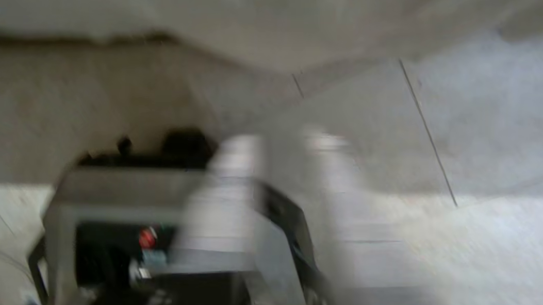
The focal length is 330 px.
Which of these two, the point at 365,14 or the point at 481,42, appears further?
the point at 481,42

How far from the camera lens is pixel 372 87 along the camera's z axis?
612 millimetres

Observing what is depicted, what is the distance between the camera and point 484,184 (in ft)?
2.092

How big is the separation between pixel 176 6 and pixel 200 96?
50.6 centimetres

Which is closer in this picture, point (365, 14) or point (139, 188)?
point (365, 14)

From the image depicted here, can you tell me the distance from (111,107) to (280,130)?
1.273 ft

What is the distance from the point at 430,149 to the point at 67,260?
27.61 inches

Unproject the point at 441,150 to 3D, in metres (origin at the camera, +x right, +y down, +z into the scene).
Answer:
(0.315, -0.003, 0.629)

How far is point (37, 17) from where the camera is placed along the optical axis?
0.184 metres

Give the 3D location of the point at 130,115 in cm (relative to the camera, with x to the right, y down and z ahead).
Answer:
(-31.5, -8.2, 72.7)

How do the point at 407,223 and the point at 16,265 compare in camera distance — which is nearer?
the point at 407,223

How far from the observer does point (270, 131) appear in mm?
671

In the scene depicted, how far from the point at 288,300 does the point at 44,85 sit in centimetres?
72.2

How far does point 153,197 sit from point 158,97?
277 mm

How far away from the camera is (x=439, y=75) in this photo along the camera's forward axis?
1.929ft

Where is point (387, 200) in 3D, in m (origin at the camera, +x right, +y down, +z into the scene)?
(0.233, 0.097, 0.677)

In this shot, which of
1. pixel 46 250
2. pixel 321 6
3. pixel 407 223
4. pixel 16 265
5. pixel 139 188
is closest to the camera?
pixel 321 6

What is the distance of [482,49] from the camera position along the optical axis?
22.25 inches

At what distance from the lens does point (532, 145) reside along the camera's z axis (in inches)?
23.74

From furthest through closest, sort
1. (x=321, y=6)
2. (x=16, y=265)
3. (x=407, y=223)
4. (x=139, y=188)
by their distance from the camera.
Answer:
(x=16, y=265) → (x=407, y=223) → (x=139, y=188) → (x=321, y=6)

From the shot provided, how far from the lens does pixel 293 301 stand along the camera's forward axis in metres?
0.515

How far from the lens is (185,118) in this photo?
697mm

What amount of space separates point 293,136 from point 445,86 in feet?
0.926
